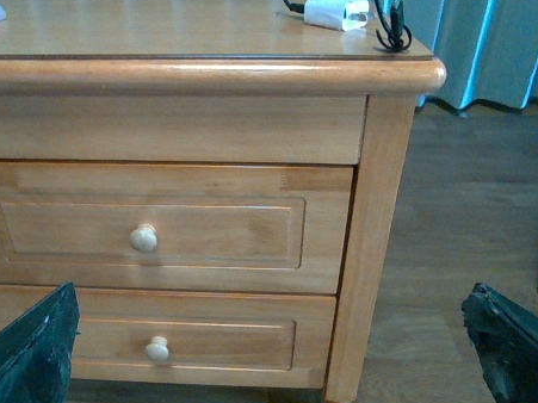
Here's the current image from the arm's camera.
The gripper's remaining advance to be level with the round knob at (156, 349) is 27.7 centimeters.
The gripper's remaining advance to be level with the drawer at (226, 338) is 28.8 centimeters.
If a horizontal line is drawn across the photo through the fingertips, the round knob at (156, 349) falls below it.
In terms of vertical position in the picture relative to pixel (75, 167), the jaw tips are further down.
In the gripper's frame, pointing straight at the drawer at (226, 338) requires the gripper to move down.
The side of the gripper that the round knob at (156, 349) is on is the left.
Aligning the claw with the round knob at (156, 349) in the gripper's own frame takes 8.2 centimeters to the left and 33.5 centimeters down.
